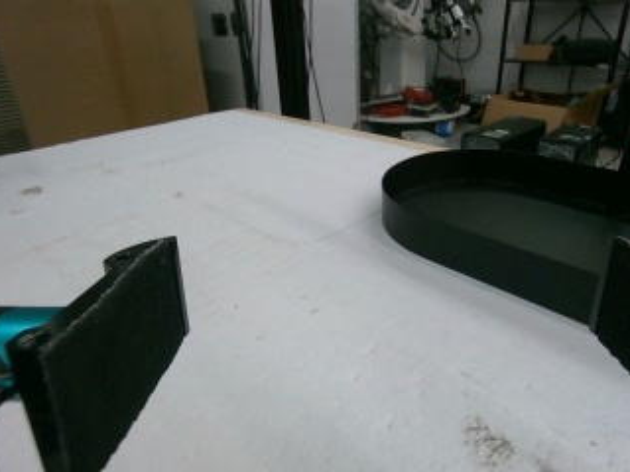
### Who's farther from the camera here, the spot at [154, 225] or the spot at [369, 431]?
the spot at [154, 225]

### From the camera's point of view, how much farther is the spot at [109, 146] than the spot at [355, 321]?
approximately 35.1 centimetres

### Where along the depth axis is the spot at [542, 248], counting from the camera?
approximately 26.8 centimetres

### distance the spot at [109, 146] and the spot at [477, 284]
approximately 50.7 centimetres

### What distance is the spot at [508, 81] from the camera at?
approximately 307.7 centimetres

